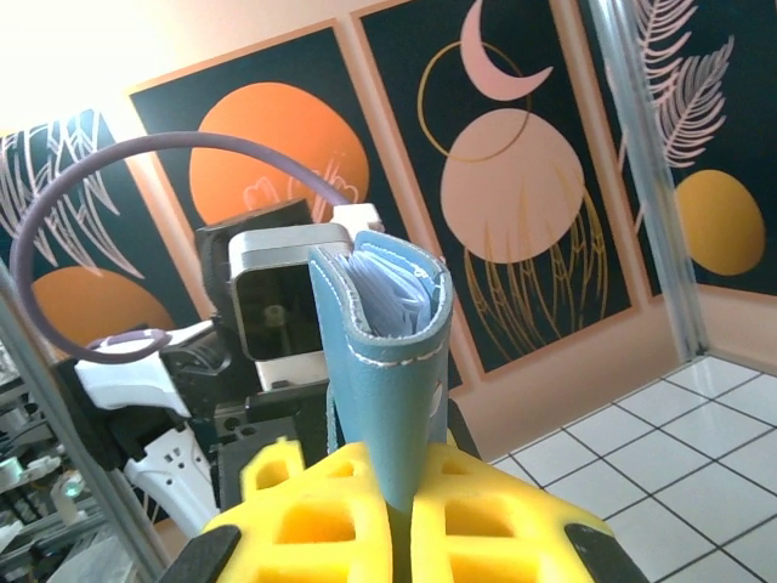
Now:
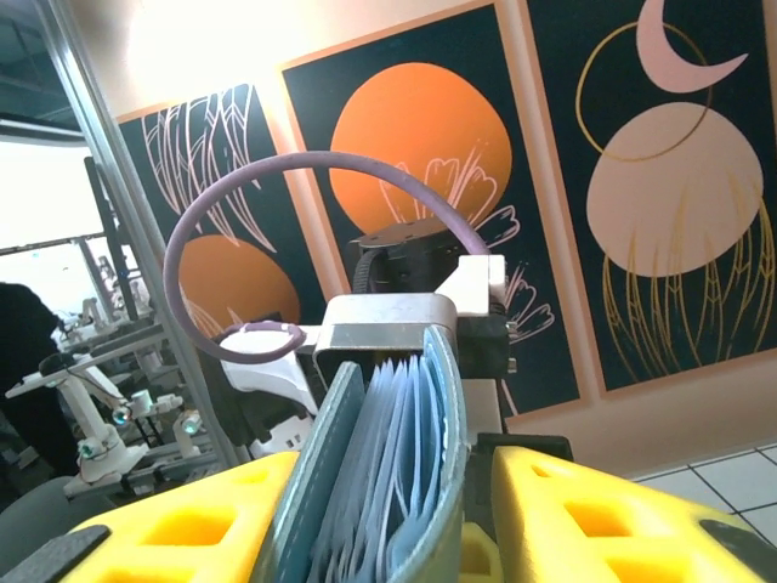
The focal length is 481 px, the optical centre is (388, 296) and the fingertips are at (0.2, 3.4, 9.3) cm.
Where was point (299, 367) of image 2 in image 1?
[164, 369]
